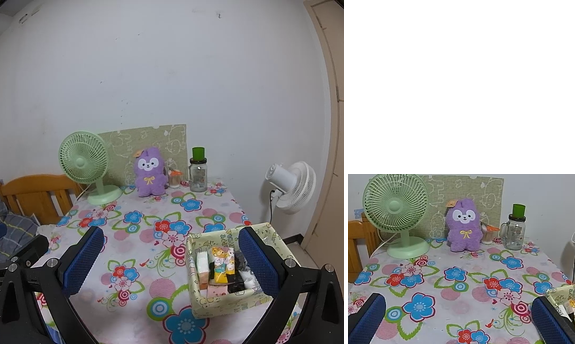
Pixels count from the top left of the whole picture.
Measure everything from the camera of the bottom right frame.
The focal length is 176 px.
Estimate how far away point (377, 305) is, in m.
0.099
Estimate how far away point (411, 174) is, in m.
0.487
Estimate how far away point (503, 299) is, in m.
0.444
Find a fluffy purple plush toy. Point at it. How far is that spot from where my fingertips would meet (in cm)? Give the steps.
Where the fingertips would meet: at (457, 290), depth: about 13.1 cm
Fluffy purple plush toy: at (464, 225), depth: about 67.6 cm
Forward = object depth - fingertip depth = 67.6 - 13.1 = 54.5 cm
Right of the fingertips: about 2.7 cm
Down from the fingertips: about -11.0 cm
Total distance = sqrt(forward^2 + right^2 + down^2) = sqrt(54.5^2 + 2.7^2 + (-11.0)^2) = 55.7 cm
